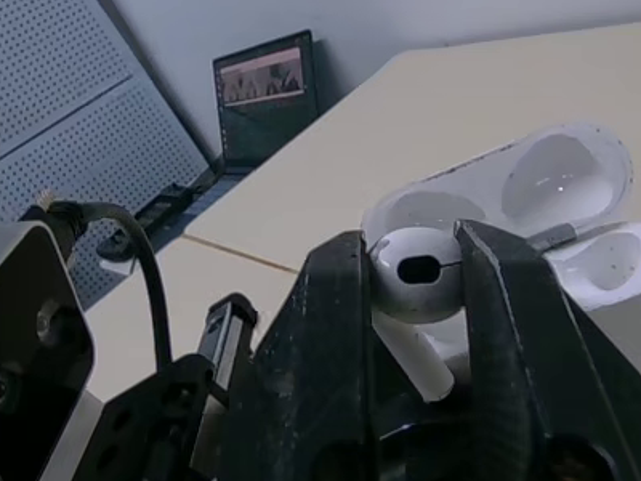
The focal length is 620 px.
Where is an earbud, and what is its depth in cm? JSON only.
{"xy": [415, 262], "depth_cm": 9.5}
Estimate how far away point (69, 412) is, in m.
0.134
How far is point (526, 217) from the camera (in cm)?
12.0
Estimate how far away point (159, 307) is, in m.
0.192
